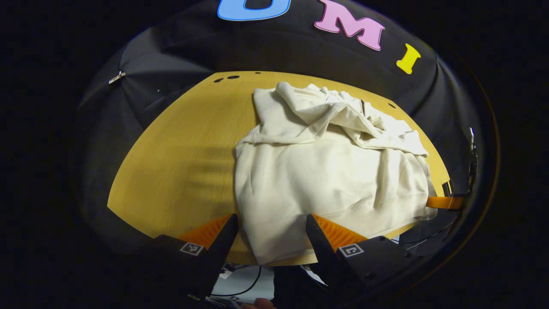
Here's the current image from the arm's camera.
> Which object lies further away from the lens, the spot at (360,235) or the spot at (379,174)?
the spot at (379,174)
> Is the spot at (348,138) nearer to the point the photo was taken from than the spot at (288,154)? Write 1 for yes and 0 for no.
0
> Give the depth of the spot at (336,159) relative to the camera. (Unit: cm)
20.8 cm
